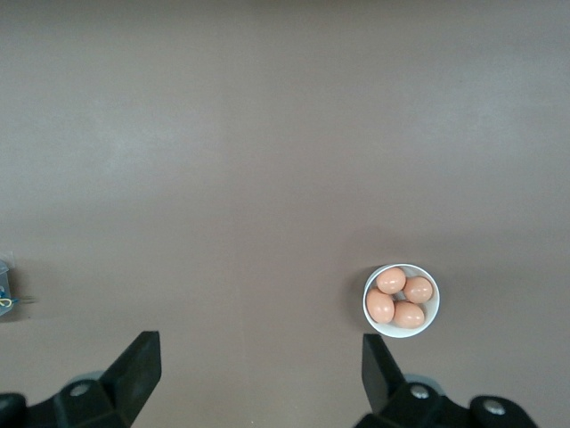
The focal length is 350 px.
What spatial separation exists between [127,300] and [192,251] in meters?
0.143

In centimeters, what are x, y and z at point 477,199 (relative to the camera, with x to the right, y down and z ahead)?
(31.0, -2.6, 55.8)

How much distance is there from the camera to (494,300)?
57.6 centimetres

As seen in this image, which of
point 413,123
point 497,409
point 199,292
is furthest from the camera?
point 199,292

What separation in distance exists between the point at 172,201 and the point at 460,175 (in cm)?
46.9

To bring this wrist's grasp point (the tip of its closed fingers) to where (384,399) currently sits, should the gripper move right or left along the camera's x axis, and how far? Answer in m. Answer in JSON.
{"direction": "right", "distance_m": 0.043}

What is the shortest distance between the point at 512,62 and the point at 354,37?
0.251 m

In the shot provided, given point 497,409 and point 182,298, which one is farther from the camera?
point 182,298

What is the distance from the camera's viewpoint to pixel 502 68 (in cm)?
53.4

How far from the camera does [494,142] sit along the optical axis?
1.794ft

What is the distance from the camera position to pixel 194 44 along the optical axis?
1.751ft

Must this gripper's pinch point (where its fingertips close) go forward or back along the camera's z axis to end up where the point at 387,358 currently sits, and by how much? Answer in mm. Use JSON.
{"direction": "back", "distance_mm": 39}

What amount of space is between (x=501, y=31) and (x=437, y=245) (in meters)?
0.346

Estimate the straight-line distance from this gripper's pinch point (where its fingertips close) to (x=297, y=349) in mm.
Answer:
461

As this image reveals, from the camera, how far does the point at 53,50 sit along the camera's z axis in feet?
1.762

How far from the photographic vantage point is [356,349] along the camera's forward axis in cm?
58.9

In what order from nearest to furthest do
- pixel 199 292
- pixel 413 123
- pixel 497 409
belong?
pixel 497 409, pixel 413 123, pixel 199 292

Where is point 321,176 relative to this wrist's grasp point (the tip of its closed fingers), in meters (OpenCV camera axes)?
(0.067, -0.122, 0.392)

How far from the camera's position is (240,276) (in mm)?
577

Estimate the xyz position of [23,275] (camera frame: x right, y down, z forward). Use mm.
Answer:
(-448, 101, 581)

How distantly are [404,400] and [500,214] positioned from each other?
0.560 m

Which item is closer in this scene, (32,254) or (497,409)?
(497,409)

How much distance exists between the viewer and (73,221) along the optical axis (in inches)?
22.41

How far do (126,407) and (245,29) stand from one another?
0.544m

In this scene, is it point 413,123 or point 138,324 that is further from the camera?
point 138,324

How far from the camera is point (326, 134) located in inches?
21.58

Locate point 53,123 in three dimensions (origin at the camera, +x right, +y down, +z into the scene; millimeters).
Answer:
(-376, -148, 550)
